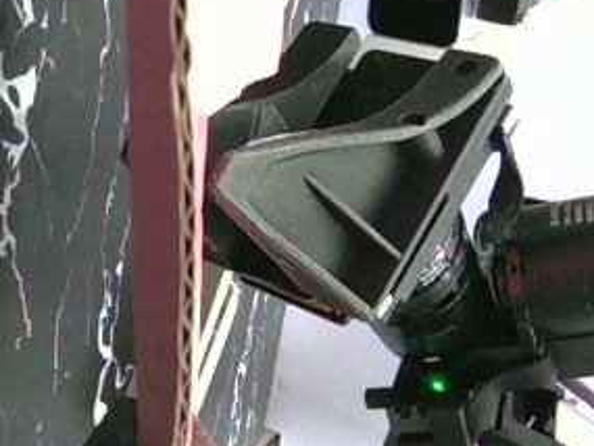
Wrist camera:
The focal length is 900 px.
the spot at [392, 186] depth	299 mm.
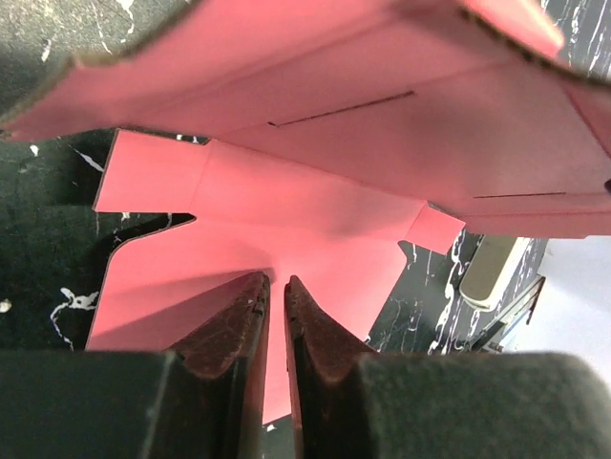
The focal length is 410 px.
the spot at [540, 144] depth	101 mm.
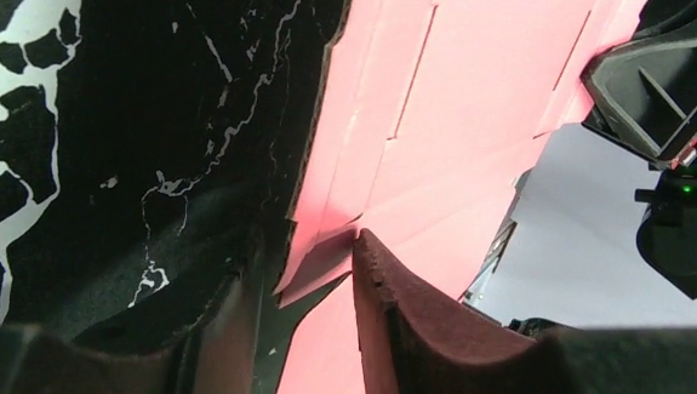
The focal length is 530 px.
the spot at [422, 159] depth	165 mm.
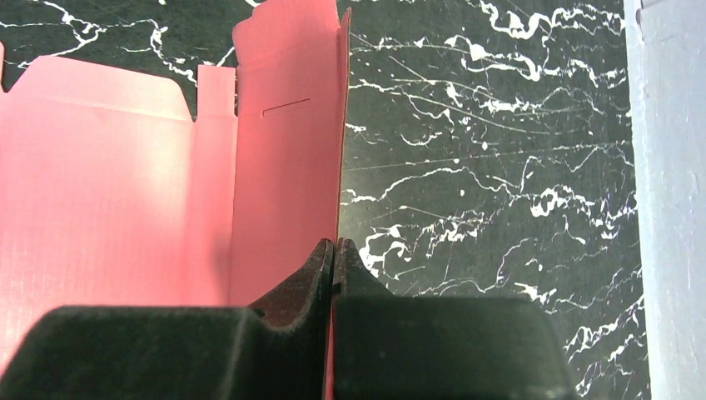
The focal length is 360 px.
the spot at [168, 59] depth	197 mm.
